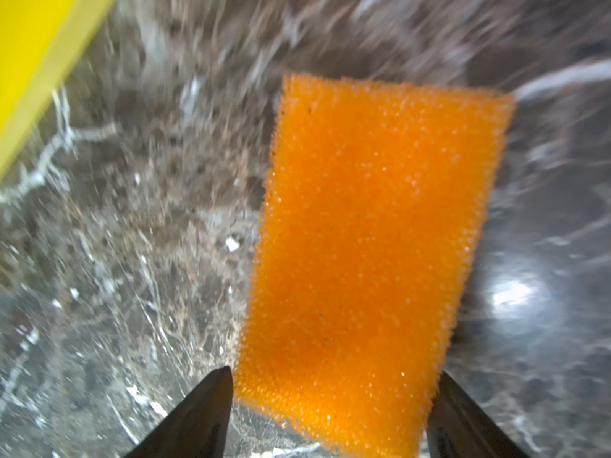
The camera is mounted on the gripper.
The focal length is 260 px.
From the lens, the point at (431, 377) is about 0.08 metres away.
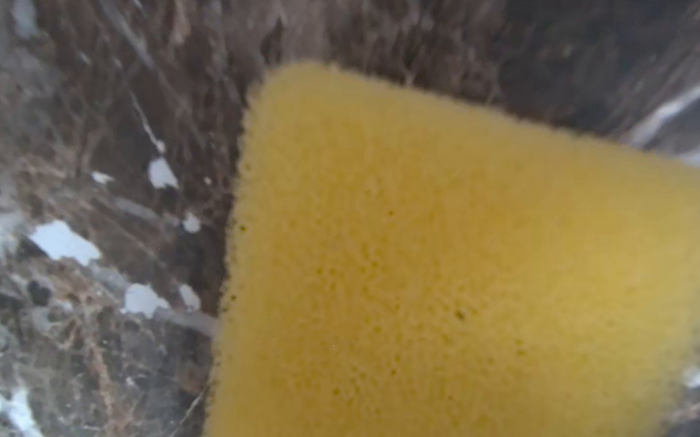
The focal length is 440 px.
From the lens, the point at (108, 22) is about 0.09 metres away.
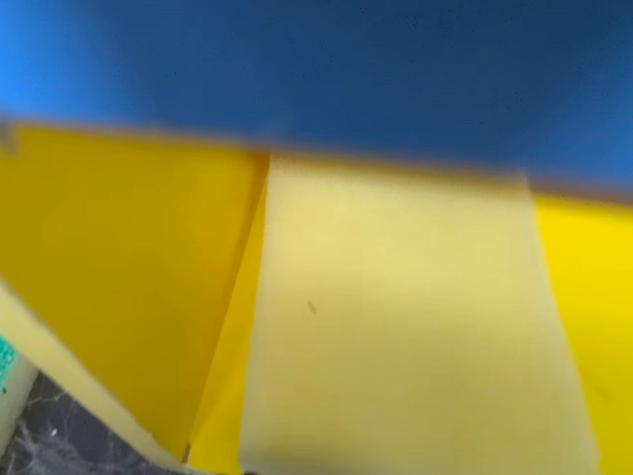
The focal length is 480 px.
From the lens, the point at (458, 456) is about 0.10 metres away.
